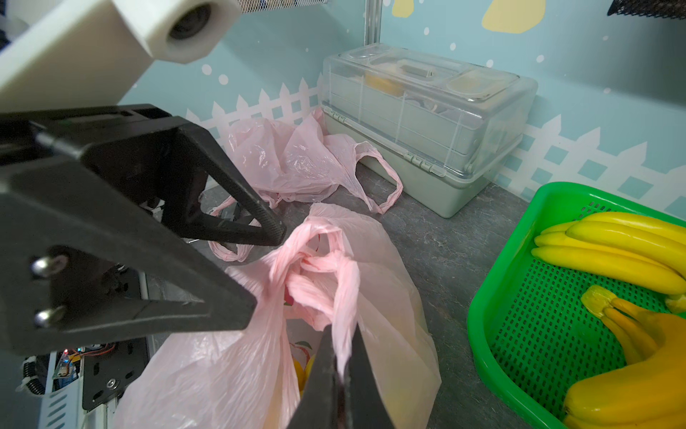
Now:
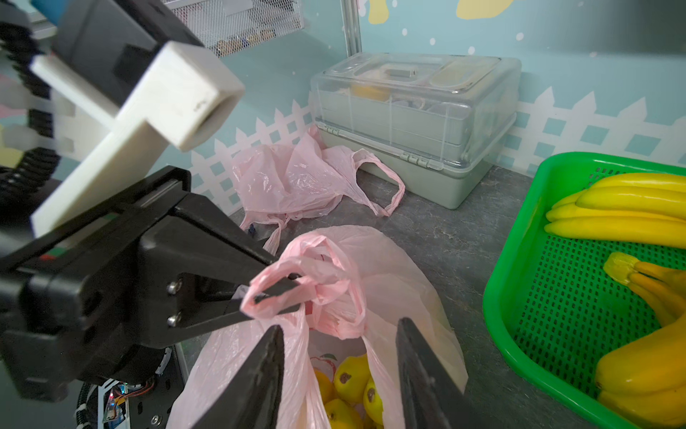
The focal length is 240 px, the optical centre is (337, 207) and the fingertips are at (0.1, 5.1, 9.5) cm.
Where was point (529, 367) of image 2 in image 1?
[504, 382]
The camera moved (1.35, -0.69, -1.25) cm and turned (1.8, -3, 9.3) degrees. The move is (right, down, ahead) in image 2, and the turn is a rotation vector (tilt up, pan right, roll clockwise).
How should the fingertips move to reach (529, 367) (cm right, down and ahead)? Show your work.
Match in image 1: (504, 382)
Lens distortion: small, but non-square pixels can throw off triangulation
Depth ≈ 22.8 cm
Right of the camera ≈ 18.3 cm
Down from the camera ≈ 14.2 cm
From the fingertips = (right, down, depth) − fingertips = (18.3, 14.2, 22.8) − (0.1, 5.1, 9.5) = (18.2, 9.1, 13.3) cm
Would the fingertips close on that exact spot? no
